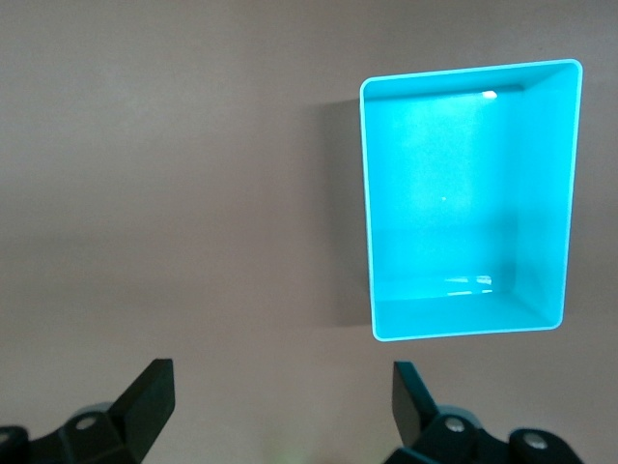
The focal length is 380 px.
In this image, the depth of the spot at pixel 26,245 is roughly 22.4in.
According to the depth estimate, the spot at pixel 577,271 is 21.9in from the camera.
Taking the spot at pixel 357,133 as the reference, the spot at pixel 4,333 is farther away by 3.3in.
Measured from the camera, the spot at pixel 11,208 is 21.9in away.
